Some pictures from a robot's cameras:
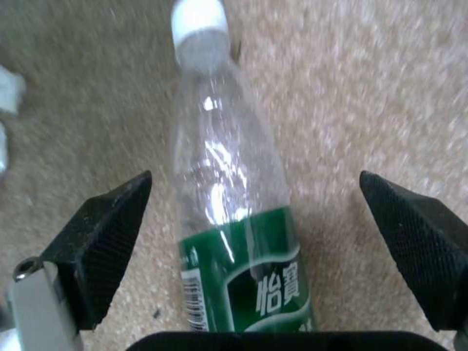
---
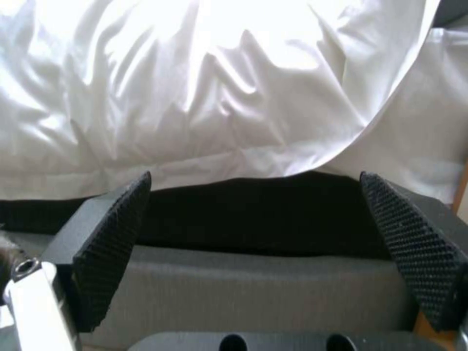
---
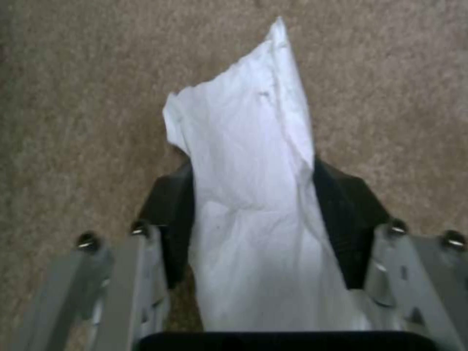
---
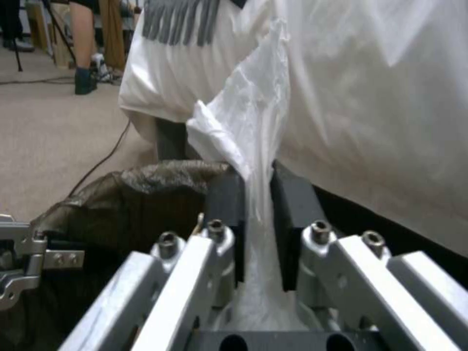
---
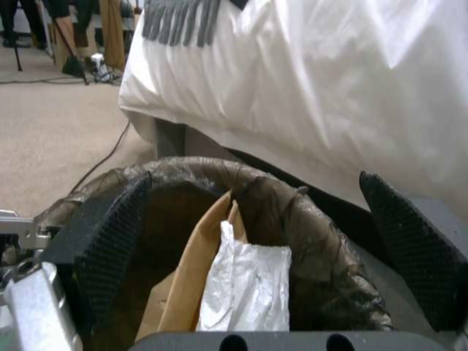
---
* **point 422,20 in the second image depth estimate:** 27.9 cm
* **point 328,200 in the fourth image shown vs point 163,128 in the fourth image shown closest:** point 328,200 in the fourth image shown
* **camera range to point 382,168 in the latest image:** 28.4 cm
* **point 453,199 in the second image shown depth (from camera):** 39.9 cm
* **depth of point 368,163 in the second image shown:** 37.5 cm
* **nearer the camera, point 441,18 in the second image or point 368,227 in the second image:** point 441,18 in the second image
